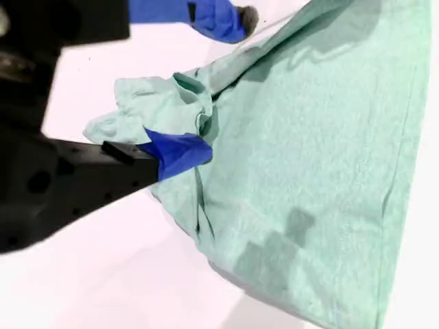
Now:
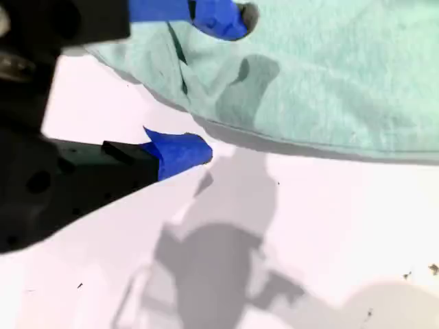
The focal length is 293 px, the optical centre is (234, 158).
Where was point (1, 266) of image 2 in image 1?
[31, 316]
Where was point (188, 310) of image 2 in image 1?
out of view
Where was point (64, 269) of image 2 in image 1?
[99, 319]
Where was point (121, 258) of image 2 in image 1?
[159, 309]
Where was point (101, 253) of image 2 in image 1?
[139, 304]
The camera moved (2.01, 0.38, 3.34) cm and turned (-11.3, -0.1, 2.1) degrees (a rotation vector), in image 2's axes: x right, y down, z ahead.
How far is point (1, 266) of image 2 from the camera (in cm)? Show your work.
Match in image 1: (31, 316)
Lens distortion: too large to triangulate
Depth by eye: about 22.6 cm
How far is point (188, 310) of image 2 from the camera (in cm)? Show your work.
Match in image 1: out of view, so can't triangulate
Depth by eye: about 13.4 cm
